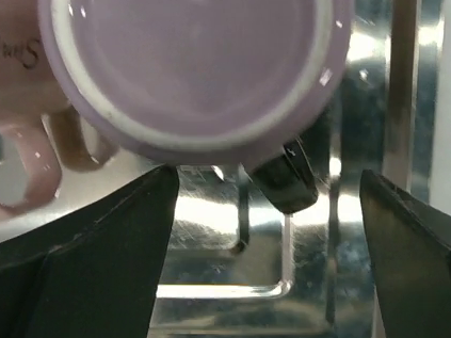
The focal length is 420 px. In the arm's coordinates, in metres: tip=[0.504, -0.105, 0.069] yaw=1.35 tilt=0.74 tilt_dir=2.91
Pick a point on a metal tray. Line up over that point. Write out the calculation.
Metal tray: pixel (267, 291)
Spot straight below the gripper: (269, 177)
Error right in the picture ≈ -0.004 m
Error up in the picture ≈ -0.076 m
Picture right, in the arm's axes = (cos(yaw), sin(yaw)) = (cos(1.35), sin(1.35)) = (0.219, 0.976)
Picture up, in the arm's axes = (-sin(yaw), cos(yaw)) = (-0.976, 0.219)
Move = error right × picture right + error up × picture up = -0.004 × (0.219, 0.976) + (-0.076) × (-0.976, 0.219) = (0.073, -0.021) m
New position = tip + move = (0.504, -0.105) + (0.073, -0.021) = (0.577, -0.126) m
Length of the move = √(0.073² + (-0.021)²) = 0.076 m
Lined up already (within 0.02 m)? 0.076 ≥ 0.02, so no
